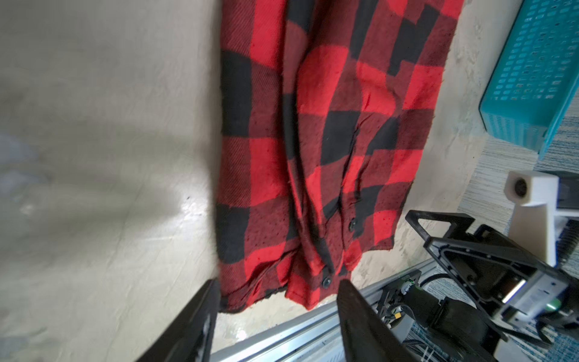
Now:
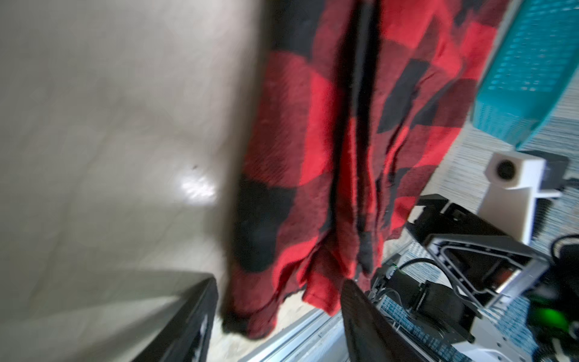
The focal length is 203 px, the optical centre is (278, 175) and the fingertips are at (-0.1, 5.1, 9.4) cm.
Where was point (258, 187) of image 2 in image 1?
[224, 208]
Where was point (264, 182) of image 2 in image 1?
[227, 205]
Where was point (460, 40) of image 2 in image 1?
[402, 83]
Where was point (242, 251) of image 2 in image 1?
[220, 249]
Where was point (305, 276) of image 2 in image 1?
[286, 277]
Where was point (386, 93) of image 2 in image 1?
[311, 142]
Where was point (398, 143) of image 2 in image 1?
[354, 168]
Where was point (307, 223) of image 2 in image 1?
[270, 232]
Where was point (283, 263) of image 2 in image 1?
[256, 261]
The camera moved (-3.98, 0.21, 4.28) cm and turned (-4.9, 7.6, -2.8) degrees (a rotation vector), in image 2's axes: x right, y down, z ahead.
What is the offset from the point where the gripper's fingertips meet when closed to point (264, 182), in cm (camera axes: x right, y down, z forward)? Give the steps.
Same point in image 1: (227, 205)
Lens distortion: small
Without the rotation = (227, 205) rotated by (4.9, -7.6, 2.8) degrees = (197, 185)
Shift in x = 197 - 264 = -67 px
Pixels from centre = 197 - 278 = -81 px
Depth = (focal length · move right - pixels from centre · move ahead) / shift = (203 · (-3.98) - (-81) · 4.28) / (-67) = (-807.94 - (-346.68)) / (-67) = -461.26 / (-67) = 6.9 cm
Right of the camera = (x - centre x) · depth / focal length = (264 - 278) · 6.9 / 203 = -0.5 cm
Down from the camera = (y - centre y) · depth / focal length = (182 - 175) · 6.9 / 203 = 0.2 cm
From the fingertips = (right, down, depth) - fingertips = (-0.5, 0.2, 6.9) - (-0.1, 5.1, 9.4) = (-0.4, -4.9, -2.5) cm
Would closing now pinch that exact spot? no
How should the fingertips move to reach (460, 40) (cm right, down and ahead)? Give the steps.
Same point in image 1: (402, 83)
Lens distortion: small
Without the rotation = (402, 83) rotated by (4.9, -7.6, 2.8) degrees = (376, 74)
Shift in x = 376 - 460 = -84 px
Pixels from centre = 376 - 278 = 98 px
Depth = (focal length · move right - pixels from centre · move ahead) / shift = (203 · (-3.98) - 98 · 4.28) / (-84) = (-807.94 - 419.44) / (-84) = -1227.38 / (-84) = 14.6 cm
Right of the camera ≈ 13.2 cm
Down from the camera ≈ -9.1 cm
From the fingertips = (right, down, depth) - fingertips = (13.2, -9.1, 14.6) - (-0.1, 5.1, 9.4) = (13.3, -14.2, 5.2) cm
Would closing now pinch that exact spot? no
